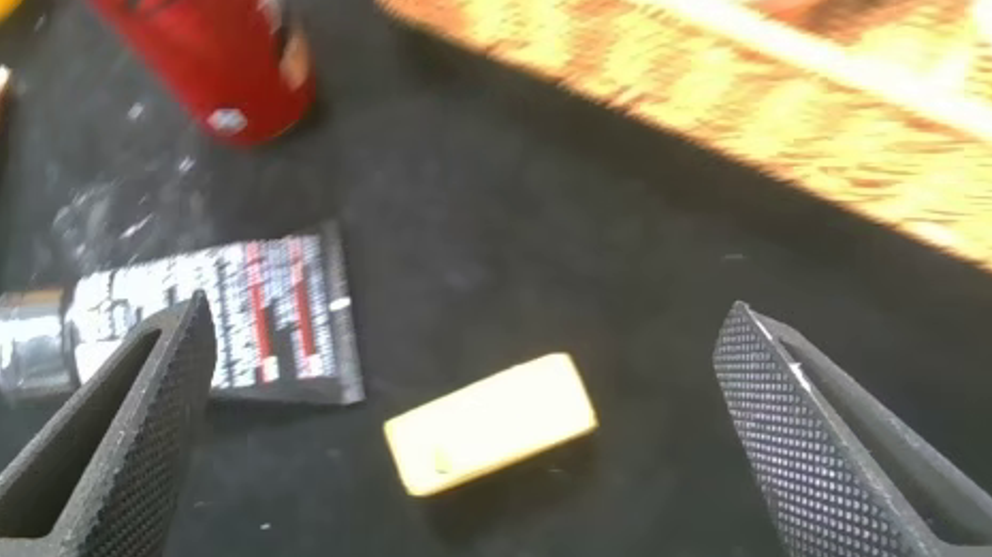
Q1. Measured side to side, is the carton larger than 50 millimetres? Return a boolean.
A1. False

Q2. How much does the carton measure along its longest side in millimeters? A rough figure will do.
A2. 66

Q3. Camera distance of the carton in millimeters? A rough figure will do.
A3. 226

